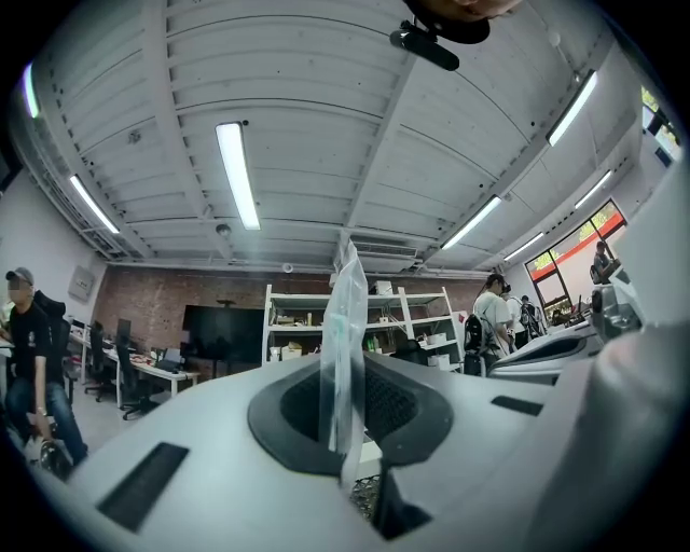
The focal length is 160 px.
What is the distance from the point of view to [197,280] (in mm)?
2406

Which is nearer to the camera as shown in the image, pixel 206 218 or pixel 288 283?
pixel 206 218

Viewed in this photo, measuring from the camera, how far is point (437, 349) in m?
2.645

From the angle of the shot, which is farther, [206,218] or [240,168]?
[206,218]

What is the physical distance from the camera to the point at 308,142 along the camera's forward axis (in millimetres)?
1324

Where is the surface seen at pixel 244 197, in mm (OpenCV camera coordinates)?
(-970, -750, 1365)

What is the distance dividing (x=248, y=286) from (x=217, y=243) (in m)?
0.898

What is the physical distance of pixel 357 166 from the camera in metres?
1.607

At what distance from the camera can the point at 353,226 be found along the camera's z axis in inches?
87.82

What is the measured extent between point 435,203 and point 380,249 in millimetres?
1126

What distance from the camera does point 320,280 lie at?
9.933 feet

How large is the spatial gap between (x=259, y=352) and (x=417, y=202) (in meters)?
2.956

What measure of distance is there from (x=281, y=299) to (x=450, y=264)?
4126mm

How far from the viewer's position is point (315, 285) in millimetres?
2955

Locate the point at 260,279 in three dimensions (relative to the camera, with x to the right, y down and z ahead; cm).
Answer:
(-149.1, 10.0, 274.0)

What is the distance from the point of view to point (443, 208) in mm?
2199

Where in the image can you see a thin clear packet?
(346, 346)

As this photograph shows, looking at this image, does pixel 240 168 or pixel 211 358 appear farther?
pixel 211 358
